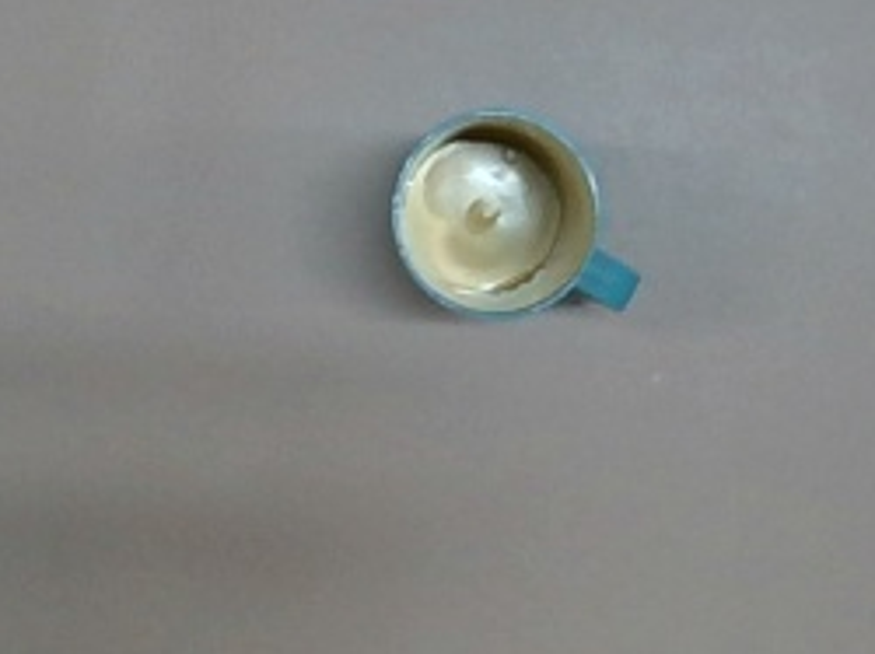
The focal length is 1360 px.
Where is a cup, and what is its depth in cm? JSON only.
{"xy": [495, 211], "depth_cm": 61.7}
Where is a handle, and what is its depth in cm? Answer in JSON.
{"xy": [603, 281], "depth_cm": 60.0}
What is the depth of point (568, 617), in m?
0.619
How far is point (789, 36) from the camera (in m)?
0.617
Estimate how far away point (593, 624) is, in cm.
61.9
